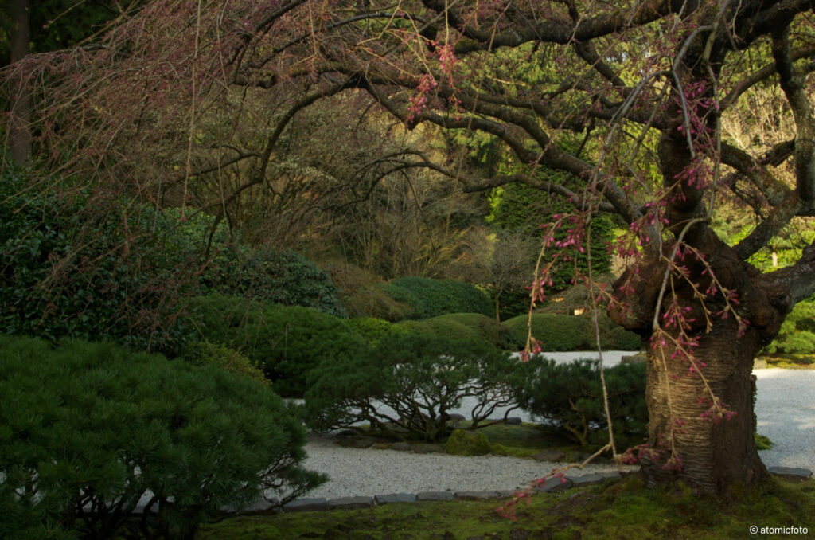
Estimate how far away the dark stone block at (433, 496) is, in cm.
427.0
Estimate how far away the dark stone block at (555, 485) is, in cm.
432.0
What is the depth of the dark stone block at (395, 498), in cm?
418.8
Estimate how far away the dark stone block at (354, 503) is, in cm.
408.6
